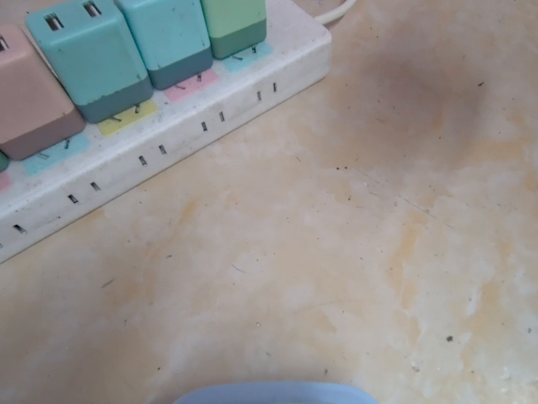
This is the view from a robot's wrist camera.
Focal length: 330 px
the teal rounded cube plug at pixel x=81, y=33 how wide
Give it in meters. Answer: 0.040
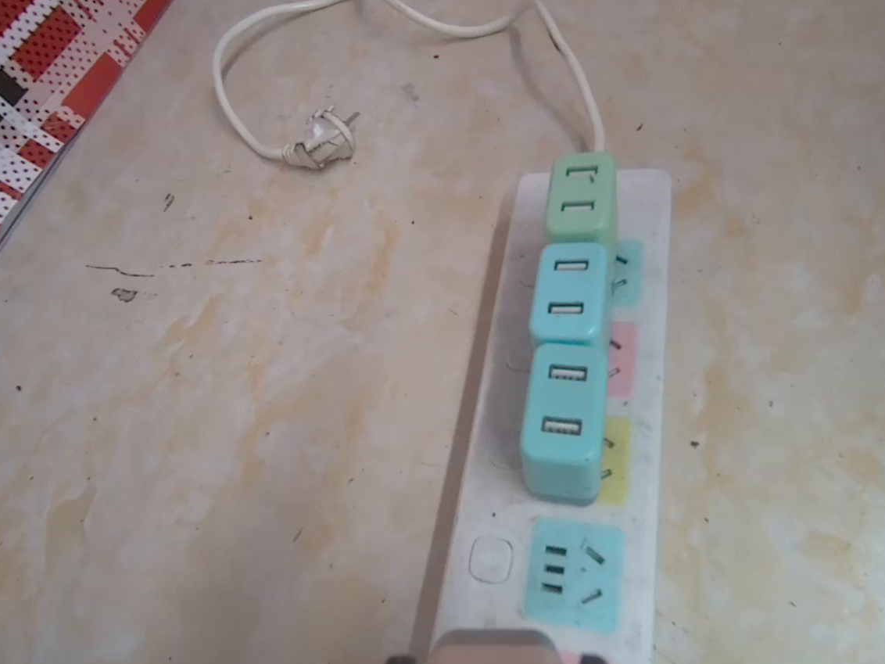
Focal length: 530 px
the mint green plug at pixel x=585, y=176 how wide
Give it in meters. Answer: 0.026
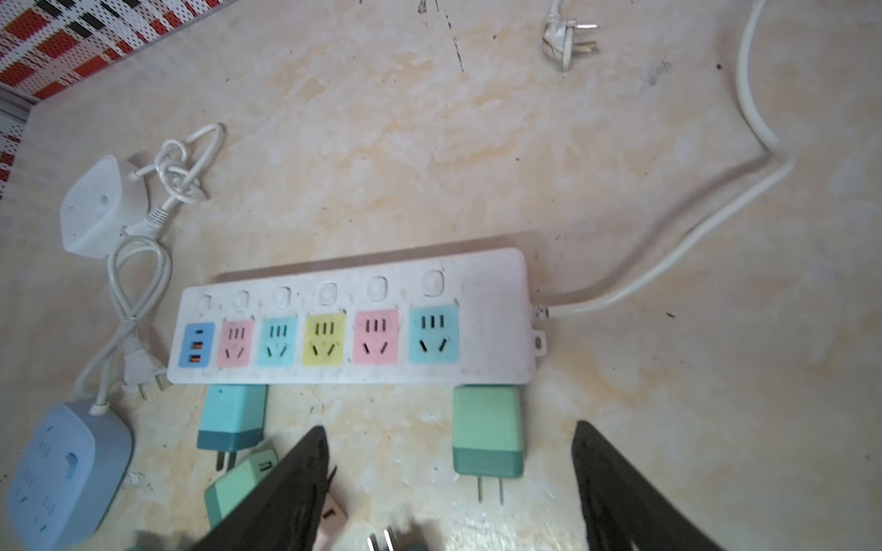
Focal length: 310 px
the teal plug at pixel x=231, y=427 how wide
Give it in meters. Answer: 0.046
